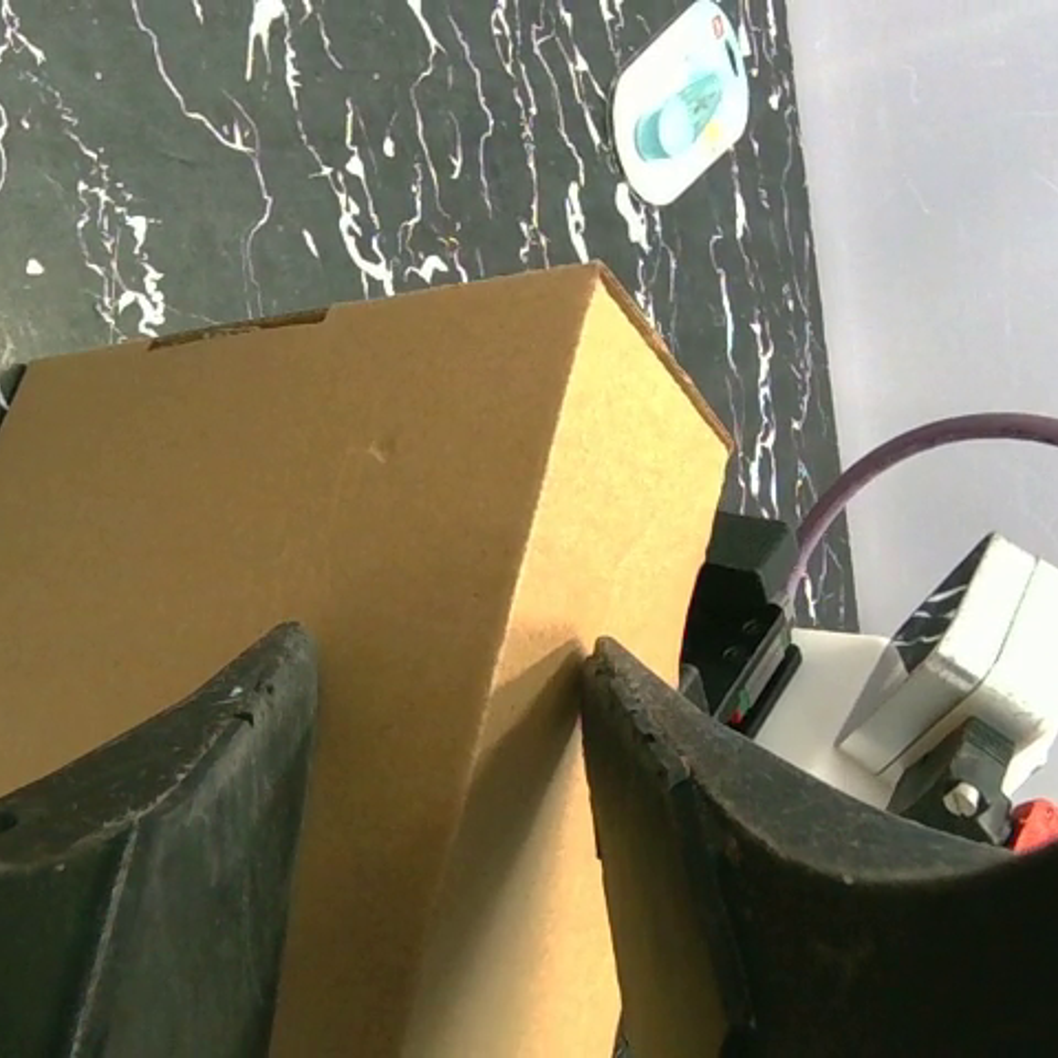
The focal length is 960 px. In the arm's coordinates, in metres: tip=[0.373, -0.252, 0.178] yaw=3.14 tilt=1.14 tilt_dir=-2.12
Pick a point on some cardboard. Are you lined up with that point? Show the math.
Cardboard: at (408, 472)
Spot straight below the gripper: (443, 651)
Offset right in the image ~ -0.004 m
Offset up in the image ~ 0.028 m
Image right, in the arm's axes = (cos(yaw), sin(yaw)) = (cos(3.14), sin(3.14)) = (-1.000, 0.002)
Image up, in the arm's axes = (-sin(yaw), cos(yaw)) = (-0.002, -1.000)
Move = offset right * image right + offset up * image up = -0.004 * (-1.000, 0.002) + 0.028 * (-0.002, -1.000) = (0.004, -0.028) m
Target = tip + move = (0.373, -0.252) + (0.004, -0.028) = (0.377, -0.280) m
Length of the move = sqrt(0.004**2 + (-0.028)**2) = 0.028 m
Lined up (within 0.02 m)? 0.028 >= 0.02, so no
